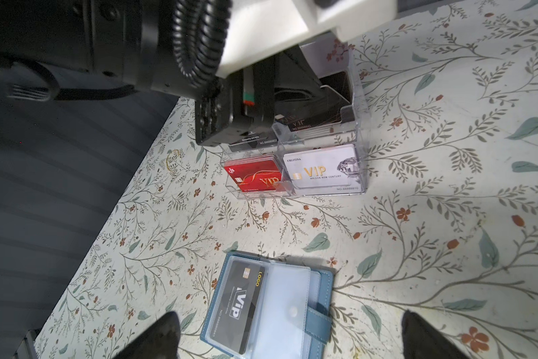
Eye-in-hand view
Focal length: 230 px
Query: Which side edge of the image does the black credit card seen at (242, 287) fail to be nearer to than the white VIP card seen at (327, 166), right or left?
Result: right
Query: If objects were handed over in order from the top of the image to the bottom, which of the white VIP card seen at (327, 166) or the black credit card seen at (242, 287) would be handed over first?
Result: the white VIP card
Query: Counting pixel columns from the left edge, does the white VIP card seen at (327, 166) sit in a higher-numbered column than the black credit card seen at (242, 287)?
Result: yes
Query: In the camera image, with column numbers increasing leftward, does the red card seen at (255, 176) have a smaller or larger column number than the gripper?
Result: larger
